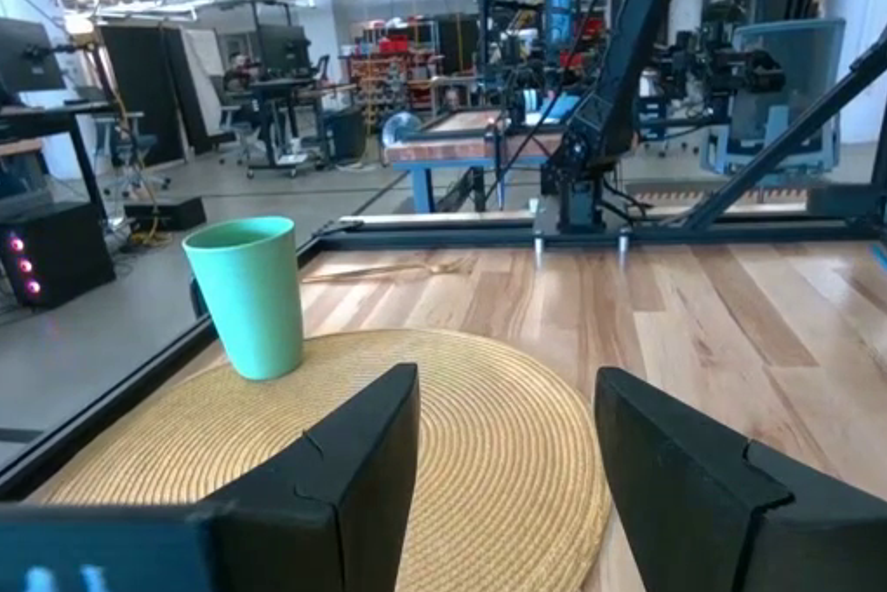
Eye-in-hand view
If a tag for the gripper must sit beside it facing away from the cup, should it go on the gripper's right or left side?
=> right
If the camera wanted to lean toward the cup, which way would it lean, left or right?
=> left
